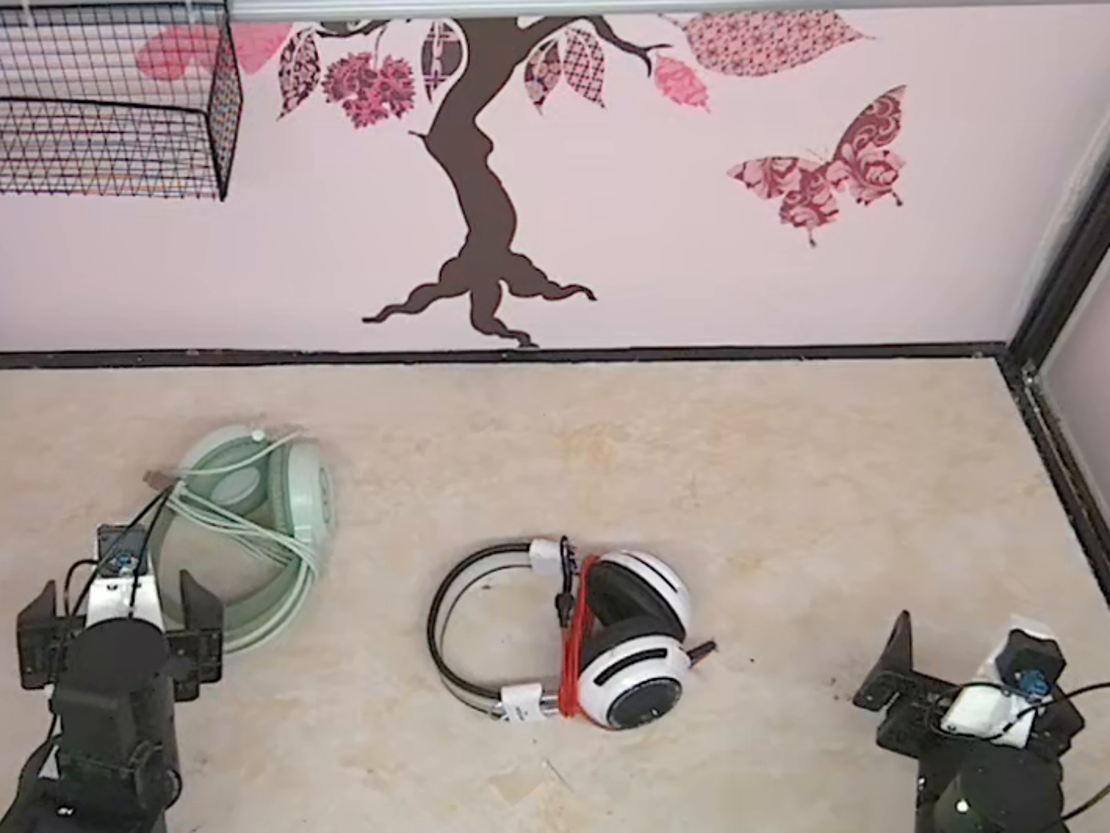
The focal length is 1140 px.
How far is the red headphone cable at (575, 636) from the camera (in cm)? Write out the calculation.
Edge pixels: (567, 714), (583, 559)
Actual size ~ 12.9 cm
Size in the image = sqrt((583 - 567)**2 + (714 - 559)**2) = 156 px
Depth = focal length * actual size / size in the image = 1140 * 12.9 / 156 = 94.3 cm
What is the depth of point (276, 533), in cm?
100.4
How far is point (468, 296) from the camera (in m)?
1.230
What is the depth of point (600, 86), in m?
1.048
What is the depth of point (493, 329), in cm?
125.0
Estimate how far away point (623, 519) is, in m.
1.103
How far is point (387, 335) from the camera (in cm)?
126.5
